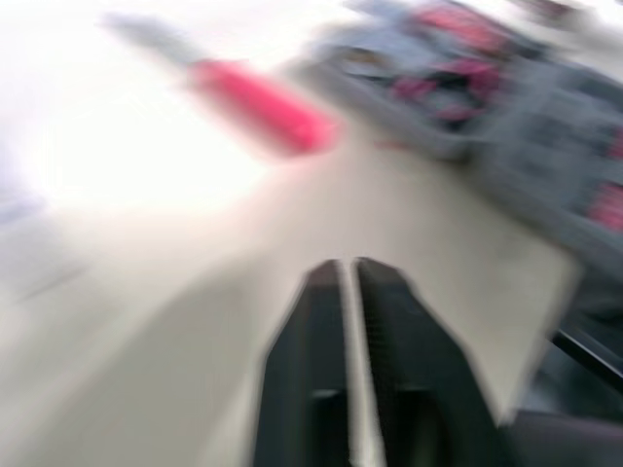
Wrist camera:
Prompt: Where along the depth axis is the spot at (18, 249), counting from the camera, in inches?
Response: In this image, the depth of the spot at (18, 249) is roughly 5in.

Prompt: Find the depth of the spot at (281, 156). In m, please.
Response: Measured from the camera, the spot at (281, 156) is 0.20m away.

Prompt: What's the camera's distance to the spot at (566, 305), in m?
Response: The range from the camera to the spot at (566, 305) is 0.18m.

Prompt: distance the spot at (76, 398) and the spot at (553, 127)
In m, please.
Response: Straight-line distance, the spot at (76, 398) to the spot at (553, 127): 0.30m.

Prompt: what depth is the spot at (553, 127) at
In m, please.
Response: The range from the camera to the spot at (553, 127) is 0.26m.

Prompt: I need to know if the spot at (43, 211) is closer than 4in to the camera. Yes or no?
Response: no

